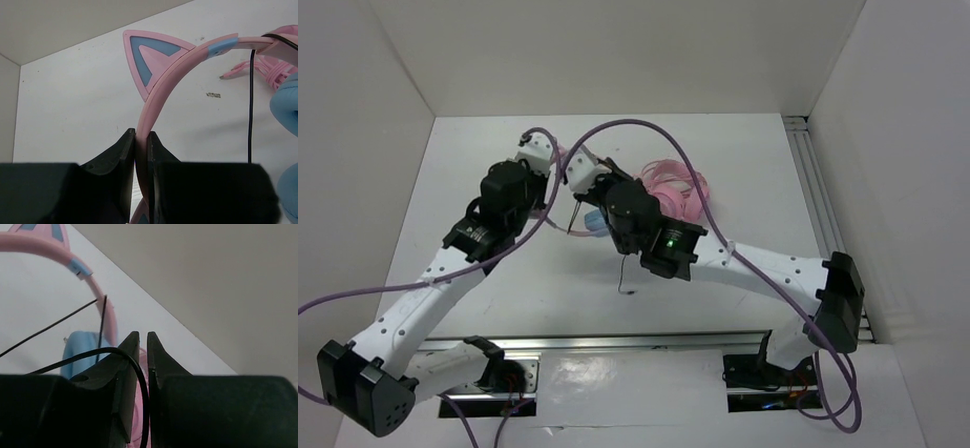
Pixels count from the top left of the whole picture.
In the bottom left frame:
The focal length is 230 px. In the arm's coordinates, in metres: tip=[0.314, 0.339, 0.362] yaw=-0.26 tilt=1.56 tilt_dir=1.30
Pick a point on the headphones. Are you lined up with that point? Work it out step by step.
Headphones: pixel (47, 250)
Where the gripper would land if lowered vertically: (29, 427)
Gap right in the image ≈ -0.074 m (as if seen from straight overhead; perspective puts the point's pixel right of the landing spot)
Gap up in the image ≈ 0.091 m
Image right, in the arm's axes = (cos(yaw), sin(yaw)) = (cos(-0.26), sin(-0.26)) = (0.966, -0.257)
Image up, in the arm's axes = (-sin(yaw), cos(yaw)) = (0.257, 0.966)
Move = gap right × image right + gap up × image up = -0.074 × (0.966, -0.257) + 0.091 × (0.257, 0.966) = (-0.048, 0.107) m
Goal = tip + move = (0.314, 0.339) + (-0.048, 0.107) = (0.266, 0.446) m
Length of the move = √((-0.048)² + 0.107²) = 0.117 m
Lined up (within 0.02 m)? 0.117 ≥ 0.02, so no
